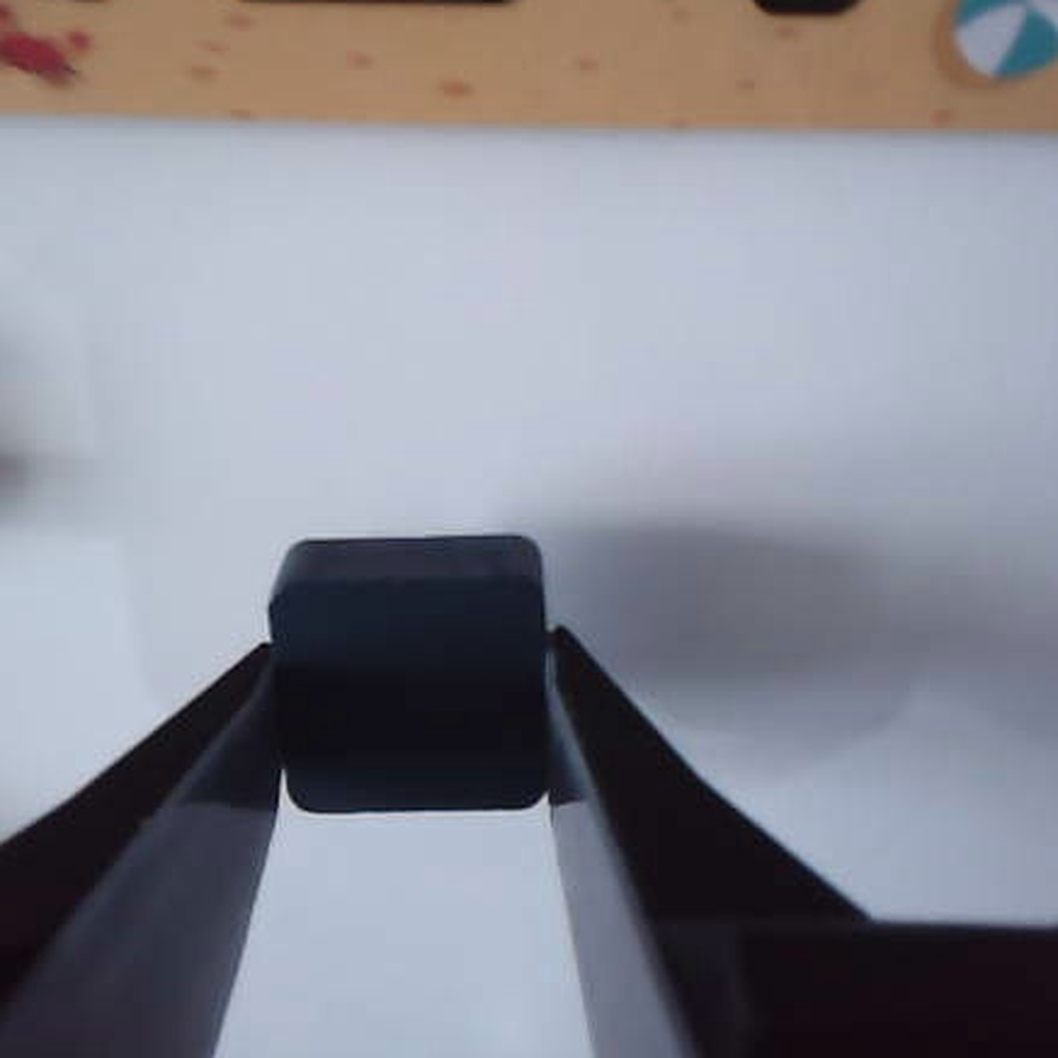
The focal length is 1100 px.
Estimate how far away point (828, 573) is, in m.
0.148
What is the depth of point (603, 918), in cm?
7.7
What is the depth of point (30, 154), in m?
0.136
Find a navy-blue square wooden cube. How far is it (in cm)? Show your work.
Position in the image: (406, 636)
Edges: (405, 538), (412, 808)
Size in pixels = √((412 − 405)² + (808 − 538)²) = 270 px
True size ≈ 2.9 cm
Depth = focal length × true size ÷ size in pixels = 1100 × 2.9 ÷ 270 = 11.8 cm
